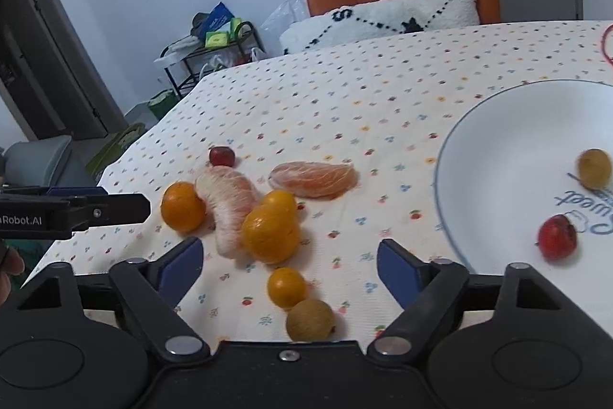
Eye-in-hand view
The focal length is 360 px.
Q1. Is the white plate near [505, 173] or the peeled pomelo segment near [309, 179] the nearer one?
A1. The white plate

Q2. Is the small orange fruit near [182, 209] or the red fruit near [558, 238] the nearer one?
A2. The red fruit

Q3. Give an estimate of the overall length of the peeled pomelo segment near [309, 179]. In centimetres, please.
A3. 7.1 centimetres

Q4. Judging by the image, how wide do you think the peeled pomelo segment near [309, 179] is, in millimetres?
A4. 27 millimetres

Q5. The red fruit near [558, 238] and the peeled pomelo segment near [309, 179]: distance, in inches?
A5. 7.0 inches

